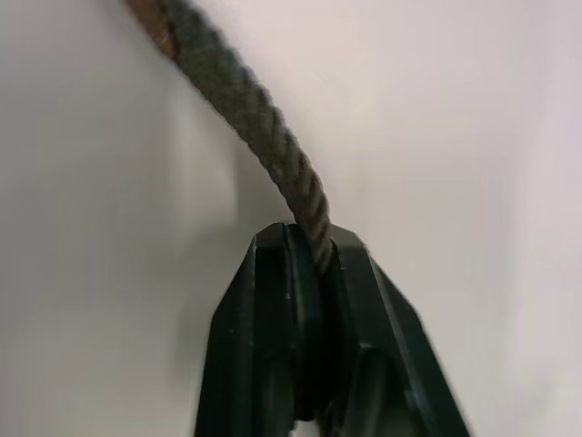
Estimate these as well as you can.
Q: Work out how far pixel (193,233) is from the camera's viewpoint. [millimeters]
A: 91
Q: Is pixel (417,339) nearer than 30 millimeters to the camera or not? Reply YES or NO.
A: NO.
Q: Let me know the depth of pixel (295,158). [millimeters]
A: 74
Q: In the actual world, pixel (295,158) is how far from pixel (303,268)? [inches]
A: 0.9
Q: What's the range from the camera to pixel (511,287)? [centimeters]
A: 12.3
